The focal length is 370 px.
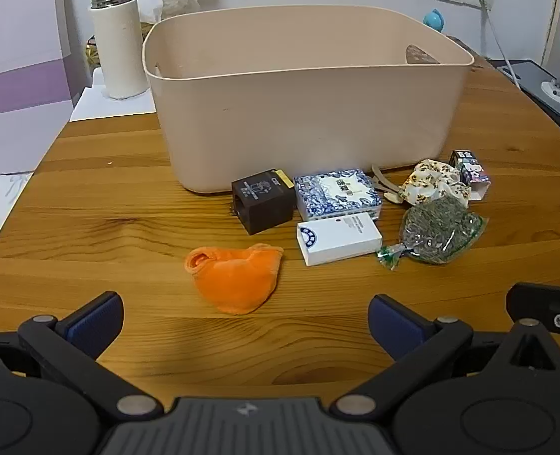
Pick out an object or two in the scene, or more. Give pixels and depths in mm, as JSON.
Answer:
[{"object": "orange plush cloth", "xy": [234, 278], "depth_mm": 239}, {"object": "blue-white patterned box", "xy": [337, 193], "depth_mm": 299}, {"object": "floral scrunchie", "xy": [437, 181], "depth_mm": 302}, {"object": "beige plastic bin", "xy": [307, 100], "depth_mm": 262}, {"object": "small cartoon carton", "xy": [472, 173], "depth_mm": 325}, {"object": "white flask", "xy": [119, 45], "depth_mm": 410}]

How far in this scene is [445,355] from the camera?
80mm

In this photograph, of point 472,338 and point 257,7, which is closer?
point 472,338

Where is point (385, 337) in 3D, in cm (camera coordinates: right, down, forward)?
(3.8, 3.9, 12.5)

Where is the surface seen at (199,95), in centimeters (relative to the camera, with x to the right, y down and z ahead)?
(-5.5, -9.1, 24.2)

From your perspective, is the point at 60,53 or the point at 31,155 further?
the point at 31,155

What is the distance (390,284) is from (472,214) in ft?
0.306

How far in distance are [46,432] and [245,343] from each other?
0.626 feet

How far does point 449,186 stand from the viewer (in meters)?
0.304

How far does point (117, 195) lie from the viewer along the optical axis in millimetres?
327

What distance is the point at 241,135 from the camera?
275mm

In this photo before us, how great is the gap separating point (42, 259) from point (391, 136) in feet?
1.049

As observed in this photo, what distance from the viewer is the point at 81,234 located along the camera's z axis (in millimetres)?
292

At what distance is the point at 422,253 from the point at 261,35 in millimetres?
311

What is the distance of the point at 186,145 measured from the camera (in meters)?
0.277

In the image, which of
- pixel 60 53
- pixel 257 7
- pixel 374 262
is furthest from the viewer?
pixel 60 53

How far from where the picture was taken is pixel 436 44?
1.133 ft

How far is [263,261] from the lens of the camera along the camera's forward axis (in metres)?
0.248
